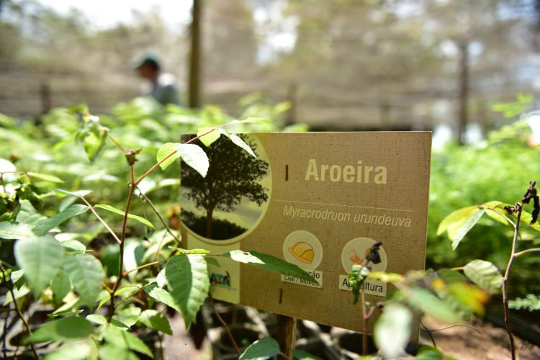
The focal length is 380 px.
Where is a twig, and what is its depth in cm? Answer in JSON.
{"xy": [122, 244], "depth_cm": 36.3}
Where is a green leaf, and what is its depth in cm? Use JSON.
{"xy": [269, 263], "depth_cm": 38.0}
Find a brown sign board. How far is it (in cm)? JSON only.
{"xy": [310, 216], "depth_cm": 43.4}
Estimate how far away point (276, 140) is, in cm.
44.7
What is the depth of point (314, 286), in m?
0.43
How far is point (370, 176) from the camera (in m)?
0.41
